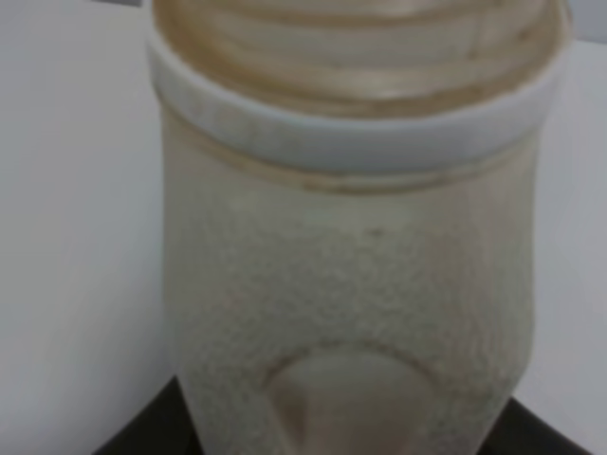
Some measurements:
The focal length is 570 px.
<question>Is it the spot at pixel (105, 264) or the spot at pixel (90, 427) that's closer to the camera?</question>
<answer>the spot at pixel (90, 427)</answer>
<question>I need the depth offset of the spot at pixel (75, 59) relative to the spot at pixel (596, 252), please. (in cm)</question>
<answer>~10.3 cm</answer>
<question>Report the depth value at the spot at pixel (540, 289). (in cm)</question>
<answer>~18.9 cm</answer>
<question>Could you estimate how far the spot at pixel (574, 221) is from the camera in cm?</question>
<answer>~20.6 cm</answer>
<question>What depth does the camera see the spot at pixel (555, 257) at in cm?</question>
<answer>~19.7 cm</answer>
